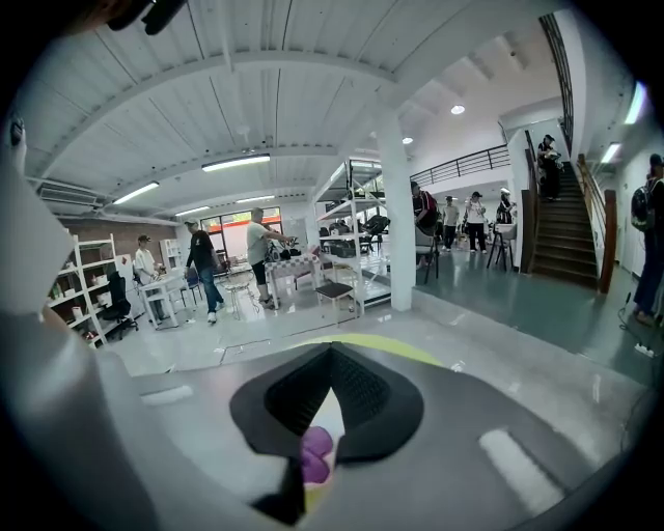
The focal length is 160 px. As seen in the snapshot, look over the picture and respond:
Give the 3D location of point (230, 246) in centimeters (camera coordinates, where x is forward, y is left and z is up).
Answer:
(441.2, 317.4, 60.0)

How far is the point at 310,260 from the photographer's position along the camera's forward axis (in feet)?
7.936

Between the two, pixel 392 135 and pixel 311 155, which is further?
pixel 311 155

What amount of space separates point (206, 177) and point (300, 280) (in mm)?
3309

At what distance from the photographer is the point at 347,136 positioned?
90.59 inches

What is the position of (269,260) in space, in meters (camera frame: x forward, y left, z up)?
(2.378, 0.992, 0.072)

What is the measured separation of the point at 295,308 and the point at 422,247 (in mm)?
2145

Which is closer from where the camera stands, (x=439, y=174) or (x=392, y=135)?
(x=392, y=135)

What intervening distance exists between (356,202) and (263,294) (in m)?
2.058

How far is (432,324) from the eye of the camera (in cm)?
155.0

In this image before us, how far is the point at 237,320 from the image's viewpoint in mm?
2160

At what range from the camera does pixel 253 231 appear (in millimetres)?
2250

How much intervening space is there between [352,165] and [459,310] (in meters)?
1.968

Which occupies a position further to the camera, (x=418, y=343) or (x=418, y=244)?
(x=418, y=244)

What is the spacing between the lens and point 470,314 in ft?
3.789

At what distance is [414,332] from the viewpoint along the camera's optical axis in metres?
1.488

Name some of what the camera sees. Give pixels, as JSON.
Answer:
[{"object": "cloth", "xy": [314, 452]}]

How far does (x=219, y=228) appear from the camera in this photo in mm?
4235
